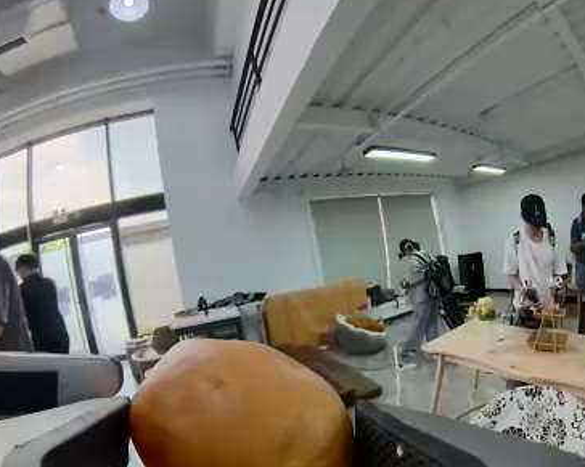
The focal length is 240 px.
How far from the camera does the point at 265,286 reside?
379.1 cm

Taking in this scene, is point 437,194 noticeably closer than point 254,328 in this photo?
No

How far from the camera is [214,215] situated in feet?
12.045

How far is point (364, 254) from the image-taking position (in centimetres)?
467.7

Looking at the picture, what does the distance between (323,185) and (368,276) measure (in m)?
1.885

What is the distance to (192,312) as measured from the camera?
247.0cm

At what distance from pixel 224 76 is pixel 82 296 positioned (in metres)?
4.520

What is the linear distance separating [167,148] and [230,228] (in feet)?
5.475

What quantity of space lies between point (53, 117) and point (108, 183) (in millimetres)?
1665

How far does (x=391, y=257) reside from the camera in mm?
4906

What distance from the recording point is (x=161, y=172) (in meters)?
3.470

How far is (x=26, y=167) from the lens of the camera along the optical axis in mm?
2831

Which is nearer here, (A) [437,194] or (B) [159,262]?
(B) [159,262]

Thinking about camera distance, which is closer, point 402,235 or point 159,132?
point 159,132

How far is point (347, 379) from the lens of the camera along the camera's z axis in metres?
2.277

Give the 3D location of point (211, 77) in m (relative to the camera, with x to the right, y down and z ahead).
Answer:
(-1.291, -2.857, 3.980)

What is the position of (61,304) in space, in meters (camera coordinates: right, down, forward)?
(-3.663, 0.990, 2.662)

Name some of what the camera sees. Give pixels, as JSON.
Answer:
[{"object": "food", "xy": [240, 419]}]
